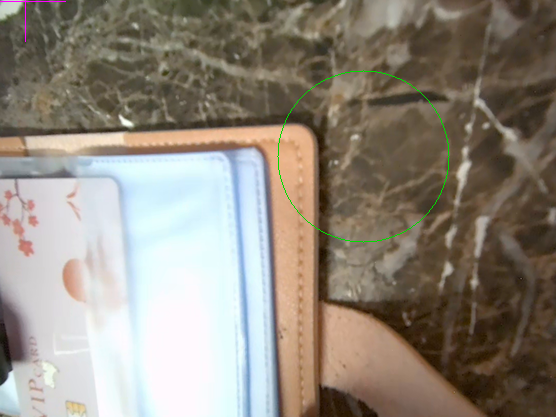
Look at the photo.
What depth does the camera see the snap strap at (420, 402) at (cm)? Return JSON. {"answer_cm": 7.6}
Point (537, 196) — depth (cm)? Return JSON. {"answer_cm": 6.6}
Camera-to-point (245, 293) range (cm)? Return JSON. {"answer_cm": 8.8}
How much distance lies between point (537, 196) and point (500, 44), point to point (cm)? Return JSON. {"answer_cm": 2.9}
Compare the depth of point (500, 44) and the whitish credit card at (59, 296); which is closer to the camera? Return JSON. {"answer": "point (500, 44)"}
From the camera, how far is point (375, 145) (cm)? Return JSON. {"answer_cm": 7.9}
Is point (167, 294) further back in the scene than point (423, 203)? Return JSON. {"answer": true}
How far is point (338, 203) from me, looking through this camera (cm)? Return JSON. {"answer_cm": 8.4}
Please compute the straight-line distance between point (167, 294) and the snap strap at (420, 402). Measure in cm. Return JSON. {"answer_cm": 7.1}
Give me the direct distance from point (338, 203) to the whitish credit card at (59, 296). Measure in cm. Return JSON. {"answer_cm": 9.5}
